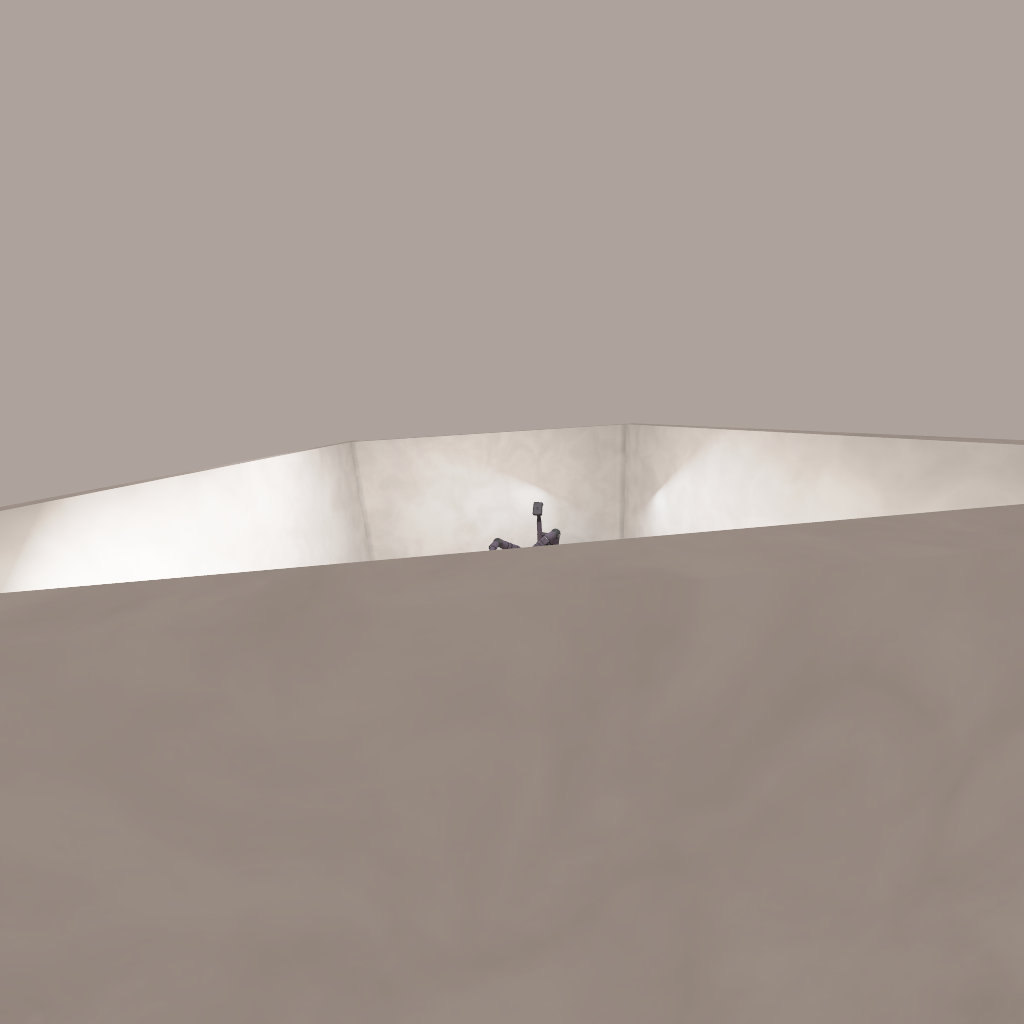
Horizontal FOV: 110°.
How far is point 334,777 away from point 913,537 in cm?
83.0

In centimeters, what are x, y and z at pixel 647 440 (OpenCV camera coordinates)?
(145.8, -76.9, 389.4)

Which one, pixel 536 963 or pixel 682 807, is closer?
pixel 682 807

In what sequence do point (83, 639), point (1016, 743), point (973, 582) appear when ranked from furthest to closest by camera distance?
point (1016, 743) → point (973, 582) → point (83, 639)

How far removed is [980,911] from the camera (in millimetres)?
644

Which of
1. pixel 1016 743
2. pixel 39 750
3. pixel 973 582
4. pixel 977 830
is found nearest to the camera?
pixel 39 750

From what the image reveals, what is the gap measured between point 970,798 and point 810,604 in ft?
1.625

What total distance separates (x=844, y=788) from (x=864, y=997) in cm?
55.9

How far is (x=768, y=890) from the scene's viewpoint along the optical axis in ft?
1.893

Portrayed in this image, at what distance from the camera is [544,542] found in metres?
3.501

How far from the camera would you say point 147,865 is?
45.7 cm

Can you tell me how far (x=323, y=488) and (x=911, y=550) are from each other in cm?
375.7

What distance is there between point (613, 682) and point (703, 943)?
0.557 m

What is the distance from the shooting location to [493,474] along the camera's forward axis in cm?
444.3

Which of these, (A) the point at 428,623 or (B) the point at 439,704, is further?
(B) the point at 439,704

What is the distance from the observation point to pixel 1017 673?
504 millimetres

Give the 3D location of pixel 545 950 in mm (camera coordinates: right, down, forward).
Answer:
(52, 687, 567)

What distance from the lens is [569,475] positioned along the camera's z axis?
4.530m

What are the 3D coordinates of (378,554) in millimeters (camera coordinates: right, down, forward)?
(-1688, 537, 4574)

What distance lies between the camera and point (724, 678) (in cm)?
46.1

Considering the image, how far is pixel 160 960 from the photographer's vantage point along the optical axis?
500 mm

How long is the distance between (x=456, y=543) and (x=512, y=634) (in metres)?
4.276

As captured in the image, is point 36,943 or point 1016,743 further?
point 1016,743
